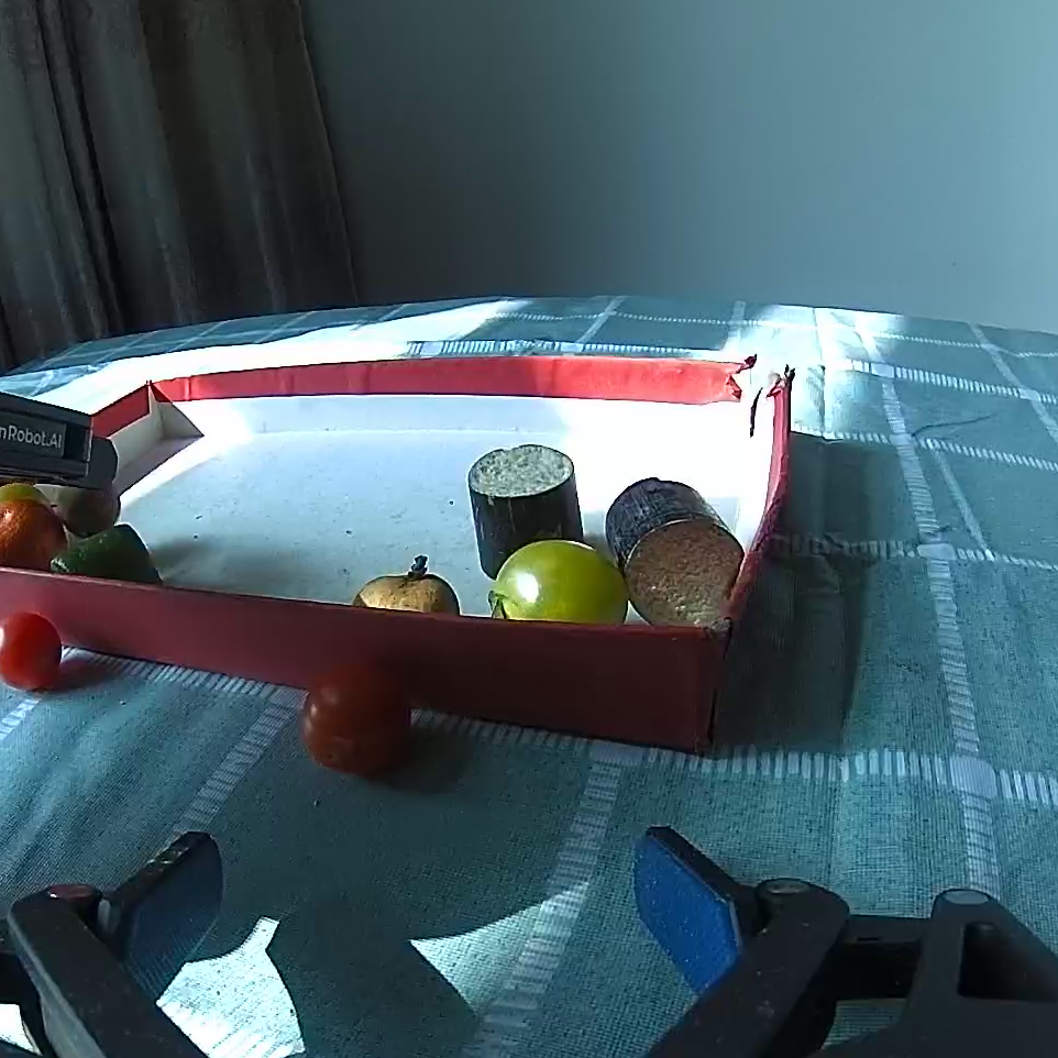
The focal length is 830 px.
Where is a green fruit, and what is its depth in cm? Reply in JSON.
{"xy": [544, 579], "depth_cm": 20.3}
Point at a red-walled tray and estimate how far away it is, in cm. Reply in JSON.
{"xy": [642, 683], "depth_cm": 18.0}
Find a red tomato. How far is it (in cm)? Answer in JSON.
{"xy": [25, 643], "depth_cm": 24.3}
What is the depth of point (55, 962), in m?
0.073
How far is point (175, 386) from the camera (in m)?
0.415
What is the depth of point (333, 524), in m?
0.309
